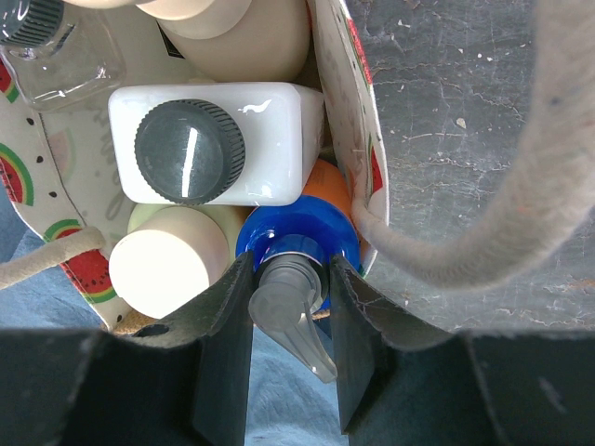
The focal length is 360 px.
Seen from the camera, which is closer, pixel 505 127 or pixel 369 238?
pixel 369 238

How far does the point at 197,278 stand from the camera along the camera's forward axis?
16.1cm

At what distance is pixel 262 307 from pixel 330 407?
0.25 meters

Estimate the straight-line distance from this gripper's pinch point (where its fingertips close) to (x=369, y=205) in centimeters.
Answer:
4.2

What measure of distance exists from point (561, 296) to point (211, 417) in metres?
0.34

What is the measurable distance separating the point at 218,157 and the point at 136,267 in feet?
0.25

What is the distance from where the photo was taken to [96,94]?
13.7 cm

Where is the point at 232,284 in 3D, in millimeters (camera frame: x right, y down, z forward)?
(-19, 18, 107)

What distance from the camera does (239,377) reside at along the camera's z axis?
0.10 meters

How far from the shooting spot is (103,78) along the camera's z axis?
0.433 ft

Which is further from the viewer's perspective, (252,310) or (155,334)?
(252,310)

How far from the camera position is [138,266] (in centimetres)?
16.2

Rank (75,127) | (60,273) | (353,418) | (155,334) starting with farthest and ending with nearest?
(60,273), (75,127), (353,418), (155,334)

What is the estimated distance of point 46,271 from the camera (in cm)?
25.4

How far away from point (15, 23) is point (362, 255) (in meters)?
0.15

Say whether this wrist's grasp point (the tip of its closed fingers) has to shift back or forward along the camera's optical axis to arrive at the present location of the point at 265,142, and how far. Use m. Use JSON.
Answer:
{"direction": "back", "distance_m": 0.019}

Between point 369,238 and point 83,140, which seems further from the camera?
point 83,140

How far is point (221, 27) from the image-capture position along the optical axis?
137 millimetres

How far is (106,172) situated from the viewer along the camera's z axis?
0.21 meters

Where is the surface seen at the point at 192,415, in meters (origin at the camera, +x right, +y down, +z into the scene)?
(-0.018, 0.034, 0.063)

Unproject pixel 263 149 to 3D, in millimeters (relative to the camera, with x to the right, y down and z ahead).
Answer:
(-12, -27, 132)

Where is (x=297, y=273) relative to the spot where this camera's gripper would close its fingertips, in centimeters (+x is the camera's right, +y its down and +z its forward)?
(0.2, 0.2, -1.4)

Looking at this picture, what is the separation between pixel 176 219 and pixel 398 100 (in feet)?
0.63

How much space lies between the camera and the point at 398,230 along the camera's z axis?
307mm

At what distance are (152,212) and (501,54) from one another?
25.5 cm

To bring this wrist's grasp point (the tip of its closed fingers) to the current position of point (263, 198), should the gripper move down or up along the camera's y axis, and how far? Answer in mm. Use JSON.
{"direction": "up", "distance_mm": 27}

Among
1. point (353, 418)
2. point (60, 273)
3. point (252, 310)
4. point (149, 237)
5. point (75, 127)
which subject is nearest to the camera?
point (353, 418)
